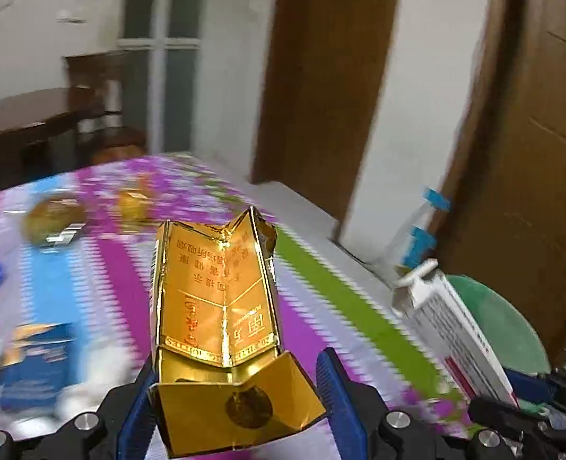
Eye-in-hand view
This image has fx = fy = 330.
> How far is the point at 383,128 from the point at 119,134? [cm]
around 160 centimetres
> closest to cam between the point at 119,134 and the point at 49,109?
the point at 49,109
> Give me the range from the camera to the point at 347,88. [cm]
around 182 centimetres
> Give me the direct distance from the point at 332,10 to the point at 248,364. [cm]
around 220 centimetres
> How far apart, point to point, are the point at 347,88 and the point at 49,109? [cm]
around 159 centimetres
